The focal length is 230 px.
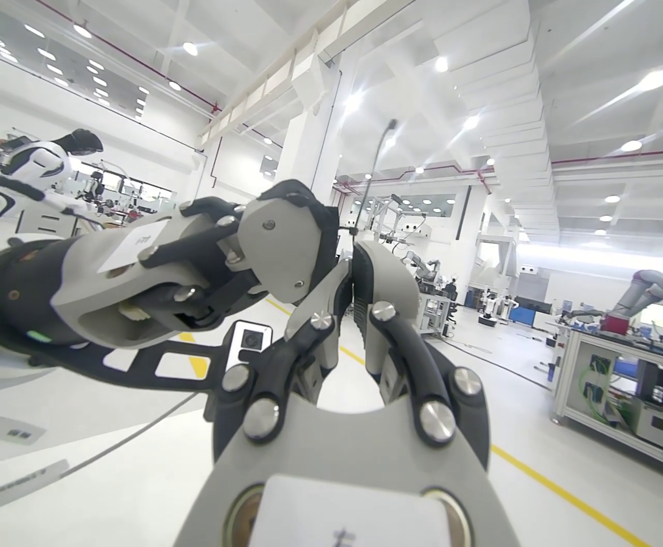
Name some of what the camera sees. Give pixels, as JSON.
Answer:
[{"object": "zip tie", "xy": [375, 160]}]

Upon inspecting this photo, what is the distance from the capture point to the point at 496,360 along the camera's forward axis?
12.112 feet

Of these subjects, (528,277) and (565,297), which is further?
(528,277)

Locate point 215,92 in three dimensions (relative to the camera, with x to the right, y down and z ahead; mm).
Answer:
(-3764, -4533, 6403)

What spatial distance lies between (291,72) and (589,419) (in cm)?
668.9

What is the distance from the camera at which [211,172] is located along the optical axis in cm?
675.2

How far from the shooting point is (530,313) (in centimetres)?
630.8

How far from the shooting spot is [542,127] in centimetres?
413.2

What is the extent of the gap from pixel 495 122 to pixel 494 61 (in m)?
1.085

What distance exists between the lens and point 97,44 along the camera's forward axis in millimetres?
5122

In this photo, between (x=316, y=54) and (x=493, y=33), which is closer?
(x=493, y=33)

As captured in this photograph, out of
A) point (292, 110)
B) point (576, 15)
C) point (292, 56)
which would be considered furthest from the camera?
point (292, 110)

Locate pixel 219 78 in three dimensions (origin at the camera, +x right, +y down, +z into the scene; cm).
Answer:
(-329.7, -442.9, 576.5)

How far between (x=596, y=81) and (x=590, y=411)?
15.406 ft

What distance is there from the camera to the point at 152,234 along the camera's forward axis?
121mm

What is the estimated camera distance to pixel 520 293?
6.593 m

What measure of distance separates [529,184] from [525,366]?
13.675ft

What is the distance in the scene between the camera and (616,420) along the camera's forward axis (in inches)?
80.47
